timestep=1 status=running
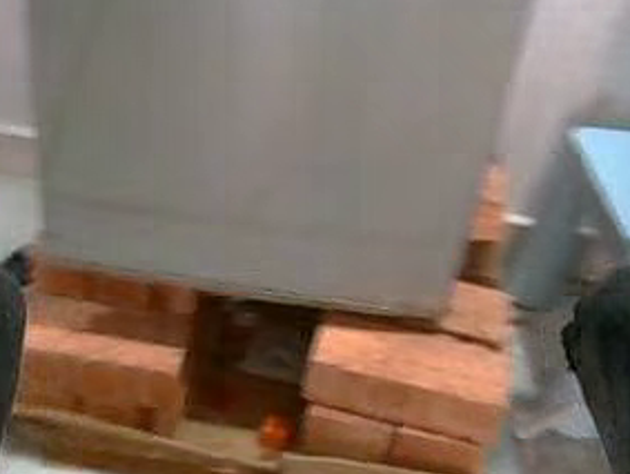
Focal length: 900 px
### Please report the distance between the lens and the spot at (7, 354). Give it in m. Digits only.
0.096

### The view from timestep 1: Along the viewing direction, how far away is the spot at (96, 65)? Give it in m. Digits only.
0.826

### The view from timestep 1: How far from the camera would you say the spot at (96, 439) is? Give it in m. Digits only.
0.984

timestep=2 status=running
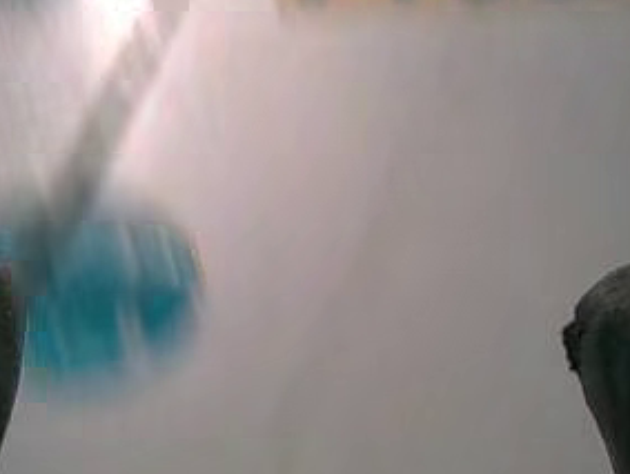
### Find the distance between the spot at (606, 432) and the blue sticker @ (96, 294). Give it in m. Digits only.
0.154

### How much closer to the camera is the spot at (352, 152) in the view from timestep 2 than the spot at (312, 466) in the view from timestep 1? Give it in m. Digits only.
0.735

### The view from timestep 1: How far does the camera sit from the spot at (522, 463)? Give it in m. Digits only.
1.086

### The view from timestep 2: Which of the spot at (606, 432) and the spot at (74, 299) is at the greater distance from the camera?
spot at (74, 299)

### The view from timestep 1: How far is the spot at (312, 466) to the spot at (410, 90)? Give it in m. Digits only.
0.409

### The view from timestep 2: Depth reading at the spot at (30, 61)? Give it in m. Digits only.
0.194

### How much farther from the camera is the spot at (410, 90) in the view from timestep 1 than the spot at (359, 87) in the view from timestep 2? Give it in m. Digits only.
0.608

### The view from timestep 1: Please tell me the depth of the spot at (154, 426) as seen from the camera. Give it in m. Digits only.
1.009

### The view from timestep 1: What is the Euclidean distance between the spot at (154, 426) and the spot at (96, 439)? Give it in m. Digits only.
0.067

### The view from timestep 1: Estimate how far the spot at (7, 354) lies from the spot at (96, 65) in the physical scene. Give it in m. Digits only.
0.770

